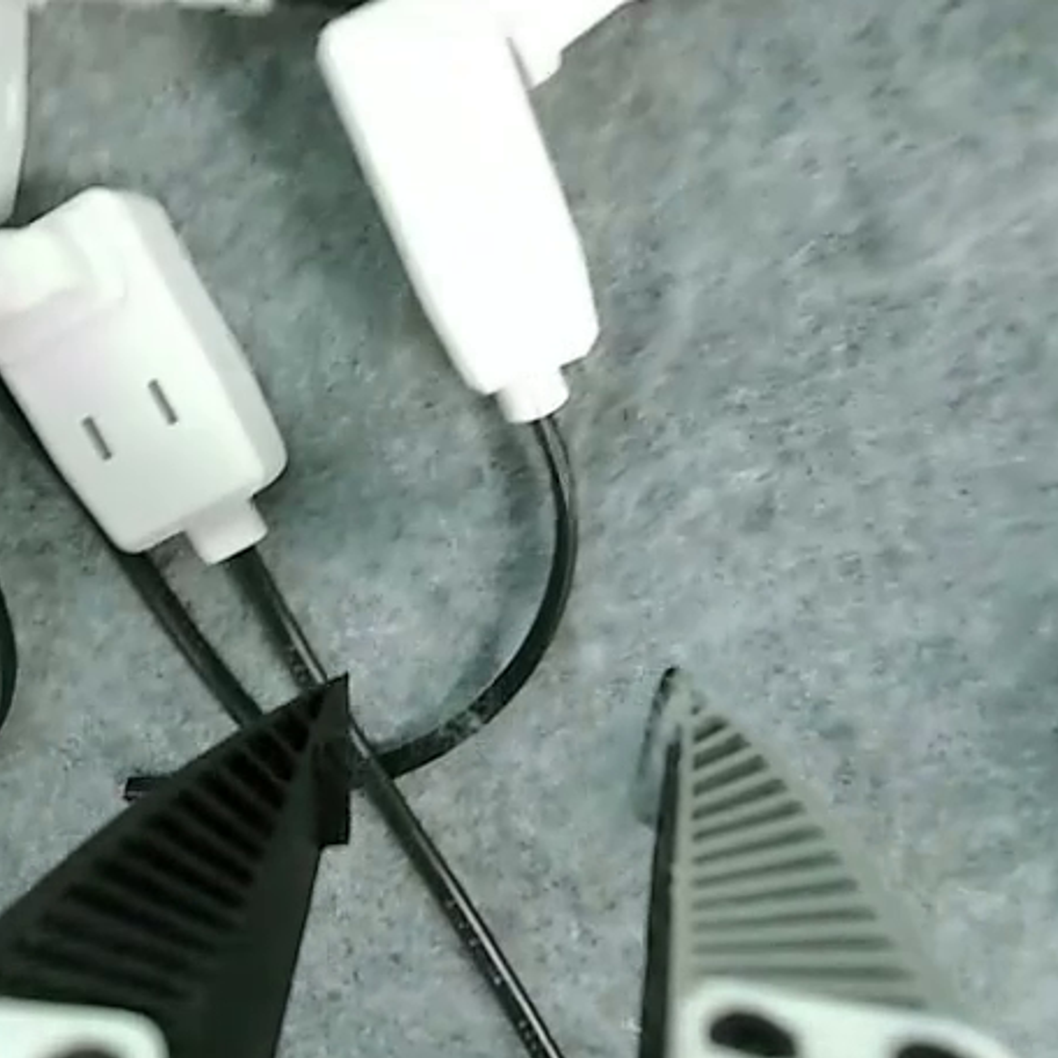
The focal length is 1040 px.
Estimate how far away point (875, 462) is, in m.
0.16
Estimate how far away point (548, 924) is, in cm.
19.0
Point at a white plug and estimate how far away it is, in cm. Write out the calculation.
Pixel: (89, 307)
Opposite edges: (38, 432), (191, 264)
Size in pixels = √((191 − 38)² + (432 − 264)²) = 227 px
True size ≈ 3.4 cm
Distance from the camera = focal length × true size / size in pixels = 1040 × 3.4 / 227 = 15.6 cm
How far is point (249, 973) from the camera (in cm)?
9.4
